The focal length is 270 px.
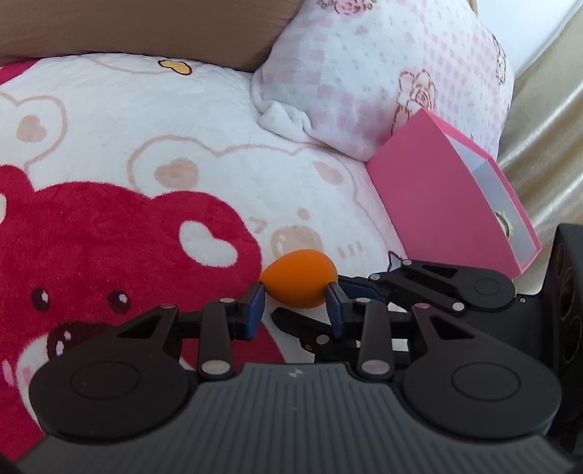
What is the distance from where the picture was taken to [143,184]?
0.552 feet

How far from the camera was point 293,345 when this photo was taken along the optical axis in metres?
0.170

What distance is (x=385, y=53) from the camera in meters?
0.276

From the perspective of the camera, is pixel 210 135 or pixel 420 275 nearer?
pixel 420 275

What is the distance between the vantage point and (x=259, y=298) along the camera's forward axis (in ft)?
0.424

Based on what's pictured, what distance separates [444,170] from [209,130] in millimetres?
229

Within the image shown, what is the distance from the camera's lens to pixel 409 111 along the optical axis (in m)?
0.317

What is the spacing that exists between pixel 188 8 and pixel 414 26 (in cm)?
28.7

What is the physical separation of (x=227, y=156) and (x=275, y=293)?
5.03 inches

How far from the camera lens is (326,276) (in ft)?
0.501

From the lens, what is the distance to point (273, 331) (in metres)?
0.168

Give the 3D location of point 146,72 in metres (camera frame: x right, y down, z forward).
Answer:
(-0.150, -0.155, 0.215)

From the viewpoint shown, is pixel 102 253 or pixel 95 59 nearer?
pixel 102 253

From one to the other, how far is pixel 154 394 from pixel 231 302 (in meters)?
0.060

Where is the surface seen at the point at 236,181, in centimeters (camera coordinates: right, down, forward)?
(-4.7, -3.5, 21.5)

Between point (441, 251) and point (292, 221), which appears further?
point (441, 251)

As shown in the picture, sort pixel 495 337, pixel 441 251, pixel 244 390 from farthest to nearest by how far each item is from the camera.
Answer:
pixel 441 251, pixel 495 337, pixel 244 390

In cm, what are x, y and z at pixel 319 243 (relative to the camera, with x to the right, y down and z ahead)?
(2.1, 1.5, 22.9)

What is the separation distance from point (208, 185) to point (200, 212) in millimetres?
26

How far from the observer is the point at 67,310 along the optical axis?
0.104 meters

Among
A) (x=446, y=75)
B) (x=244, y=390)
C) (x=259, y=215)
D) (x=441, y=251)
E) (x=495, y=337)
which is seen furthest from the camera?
(x=446, y=75)

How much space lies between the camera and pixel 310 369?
0.061 m

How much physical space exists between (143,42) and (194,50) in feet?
0.204
